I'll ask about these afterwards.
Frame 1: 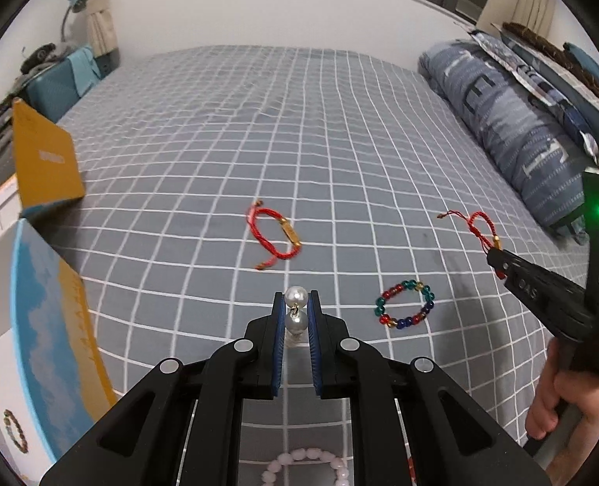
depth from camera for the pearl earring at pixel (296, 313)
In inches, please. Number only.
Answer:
4.9
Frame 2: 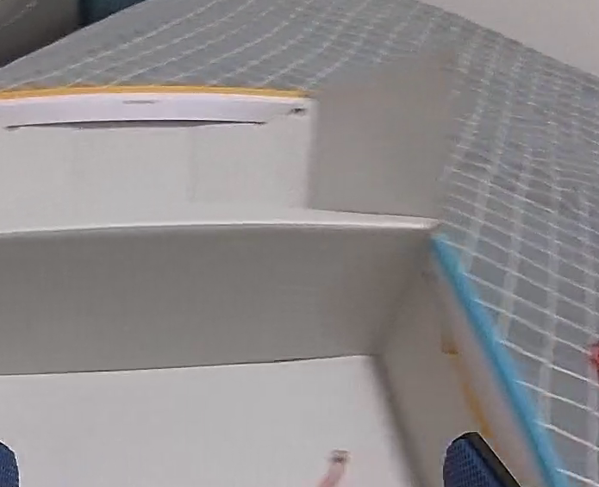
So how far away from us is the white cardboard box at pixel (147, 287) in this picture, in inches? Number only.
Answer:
11.2
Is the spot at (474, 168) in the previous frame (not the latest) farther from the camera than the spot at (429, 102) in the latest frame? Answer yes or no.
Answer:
yes
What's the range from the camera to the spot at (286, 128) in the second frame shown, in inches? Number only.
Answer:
20.2
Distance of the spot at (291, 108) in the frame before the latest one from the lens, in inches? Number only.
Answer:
19.5
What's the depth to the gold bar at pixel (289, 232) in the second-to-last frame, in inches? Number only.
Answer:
10.5
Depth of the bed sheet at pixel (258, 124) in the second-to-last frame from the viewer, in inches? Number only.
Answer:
17.0
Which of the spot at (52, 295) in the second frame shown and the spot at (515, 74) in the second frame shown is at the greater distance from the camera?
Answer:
spot at (515, 74) in the second frame shown
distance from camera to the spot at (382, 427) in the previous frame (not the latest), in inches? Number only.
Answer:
1.6
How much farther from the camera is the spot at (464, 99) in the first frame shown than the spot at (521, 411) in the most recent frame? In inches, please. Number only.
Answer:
12.8
